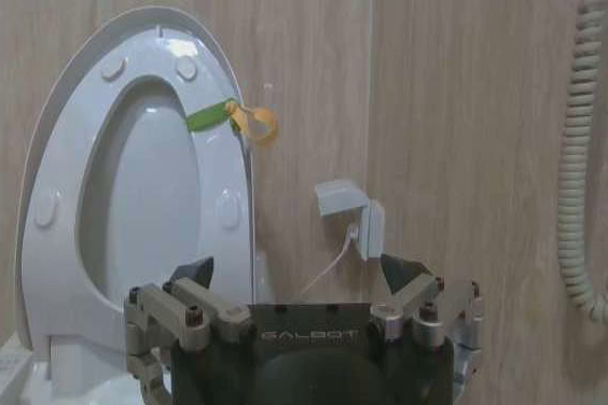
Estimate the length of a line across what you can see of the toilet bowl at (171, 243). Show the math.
Real size ≈ 39.3 cm
Edges: (21, 198), (253, 268)
Size in pixels = √((253 − 21)² + (268 − 198)²) = 242 px
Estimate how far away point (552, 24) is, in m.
0.368
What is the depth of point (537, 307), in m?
0.378
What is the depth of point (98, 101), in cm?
62.2
